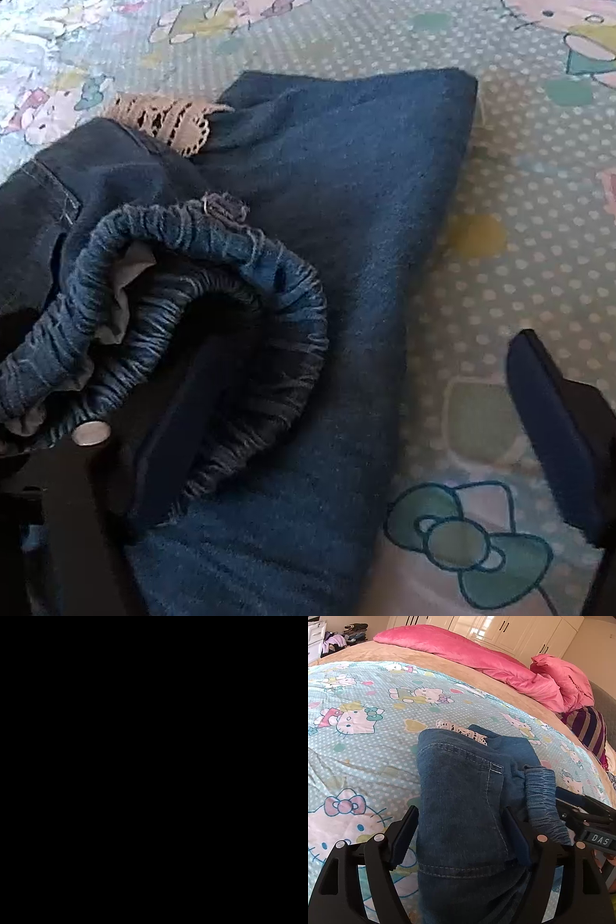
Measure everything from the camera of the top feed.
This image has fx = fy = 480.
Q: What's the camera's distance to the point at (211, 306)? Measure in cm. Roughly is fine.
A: About 12 centimeters
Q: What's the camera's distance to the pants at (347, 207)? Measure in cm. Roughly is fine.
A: About 14 centimeters
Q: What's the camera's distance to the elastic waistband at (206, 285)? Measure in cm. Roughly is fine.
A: About 11 centimeters
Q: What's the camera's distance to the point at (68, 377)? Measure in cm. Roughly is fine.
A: About 10 centimeters
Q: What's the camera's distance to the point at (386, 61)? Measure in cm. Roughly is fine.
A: About 20 centimeters
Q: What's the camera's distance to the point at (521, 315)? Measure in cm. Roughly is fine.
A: About 13 centimeters
